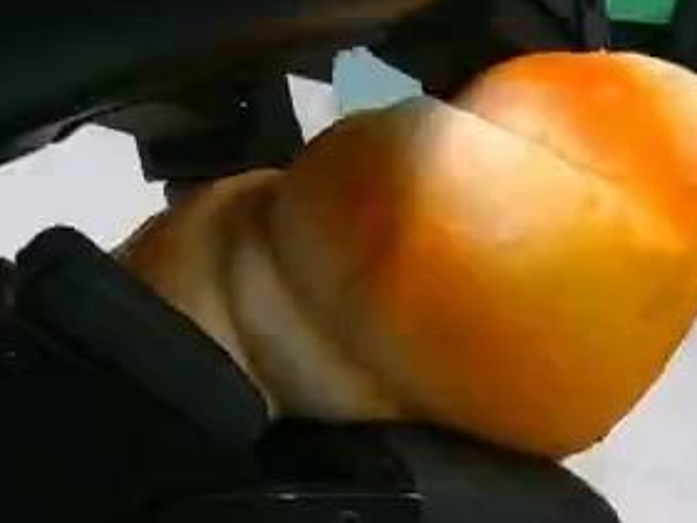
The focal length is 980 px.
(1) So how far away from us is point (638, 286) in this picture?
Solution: 10.3 centimeters
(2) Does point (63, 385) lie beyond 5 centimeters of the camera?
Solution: yes
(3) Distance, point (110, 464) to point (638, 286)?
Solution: 5.6 centimeters
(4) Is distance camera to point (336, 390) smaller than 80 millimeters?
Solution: no
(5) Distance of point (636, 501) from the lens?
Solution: 23.3 centimeters
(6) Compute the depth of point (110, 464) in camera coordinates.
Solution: 8.4 centimeters
